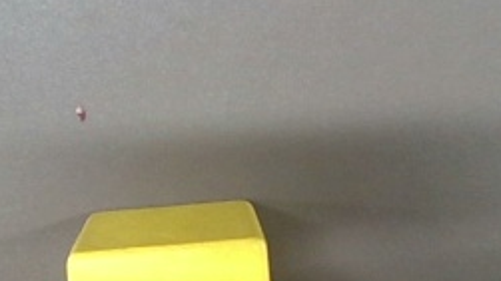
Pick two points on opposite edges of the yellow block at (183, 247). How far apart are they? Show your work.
True size ≈ 4.8 cm
Edges: (72, 247), (266, 247)
Size in pixels = 266 - 72 = 194 px
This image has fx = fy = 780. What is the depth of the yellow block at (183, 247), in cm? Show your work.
Depth = focal length · true size / size in pixels = 780 · 4.8 / 194 = 19.3 cm
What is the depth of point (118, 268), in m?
0.189
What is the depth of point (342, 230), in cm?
23.7
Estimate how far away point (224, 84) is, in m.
0.230
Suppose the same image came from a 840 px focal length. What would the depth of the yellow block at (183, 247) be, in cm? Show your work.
Depth = focal length · true size / size in pixels = 840 · 4.8 / 194 = 20.8 cm
